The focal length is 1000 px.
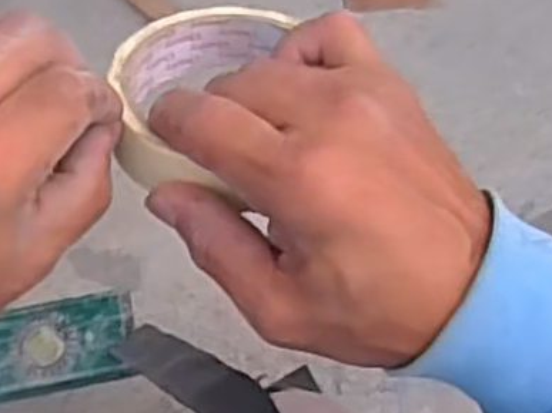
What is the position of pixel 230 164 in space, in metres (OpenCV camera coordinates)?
(-0.014, -0.013, 0.297)

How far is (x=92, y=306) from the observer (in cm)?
69.1

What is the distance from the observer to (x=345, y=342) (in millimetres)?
312

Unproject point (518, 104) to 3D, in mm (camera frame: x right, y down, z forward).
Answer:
(213, -90, 885)

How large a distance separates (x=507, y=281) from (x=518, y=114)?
604 mm

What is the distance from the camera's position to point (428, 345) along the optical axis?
1.003 feet

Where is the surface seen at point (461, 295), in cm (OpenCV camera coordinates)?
(5.5, 2.6, 30.1)

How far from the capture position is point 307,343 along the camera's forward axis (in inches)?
12.32

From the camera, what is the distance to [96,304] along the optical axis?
69.3cm

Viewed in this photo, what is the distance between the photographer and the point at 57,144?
0.935 feet

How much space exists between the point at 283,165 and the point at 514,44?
0.64 metres

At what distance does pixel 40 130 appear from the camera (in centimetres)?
27.8

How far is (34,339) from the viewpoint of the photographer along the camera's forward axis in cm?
68.6

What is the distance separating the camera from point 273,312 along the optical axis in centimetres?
31.2
